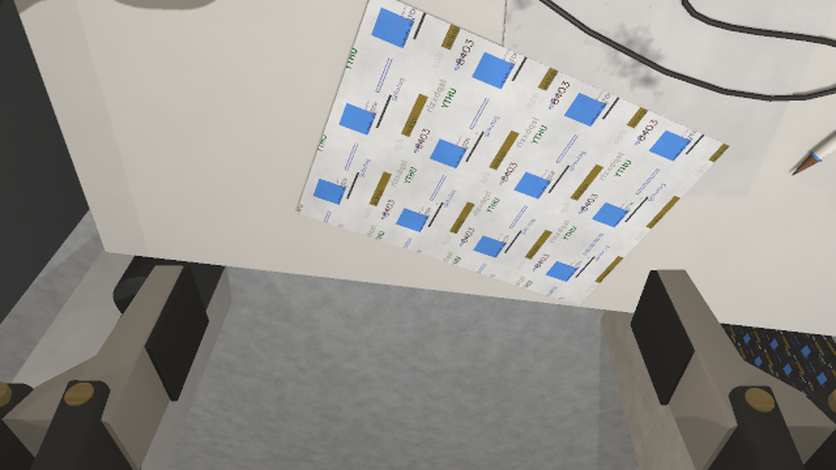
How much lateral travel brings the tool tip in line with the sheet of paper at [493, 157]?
Right: 5.9 centimetres.
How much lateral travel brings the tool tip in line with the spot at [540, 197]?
Right: 10.2 centimetres.
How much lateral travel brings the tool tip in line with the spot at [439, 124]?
Right: 1.4 centimetres.
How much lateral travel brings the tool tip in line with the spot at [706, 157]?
Right: 22.7 centimetres.
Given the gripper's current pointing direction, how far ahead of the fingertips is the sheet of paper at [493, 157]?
Approximately 29.4 centimetres.
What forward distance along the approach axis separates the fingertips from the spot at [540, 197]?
Approximately 29.4 centimetres.
